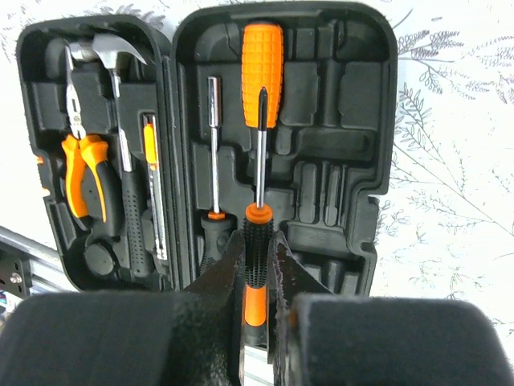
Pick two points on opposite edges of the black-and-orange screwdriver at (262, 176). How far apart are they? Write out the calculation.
Actual size ≈ 17.4 cm
Endpoints: (262, 22), (262, 324)
Size in pixels = 324 - 22 = 302 px
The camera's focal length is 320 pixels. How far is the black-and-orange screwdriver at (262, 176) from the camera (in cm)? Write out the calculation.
Distance from the camera = focal length * actual size / size in pixels = 320 * 17.4 / 302 = 18.4 cm
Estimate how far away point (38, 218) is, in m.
0.362
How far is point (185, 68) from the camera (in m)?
0.217
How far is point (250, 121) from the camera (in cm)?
20.9
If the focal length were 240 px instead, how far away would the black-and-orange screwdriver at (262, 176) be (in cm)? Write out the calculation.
Distance from the camera = focal length * actual size / size in pixels = 240 * 17.4 / 302 = 13.8 cm
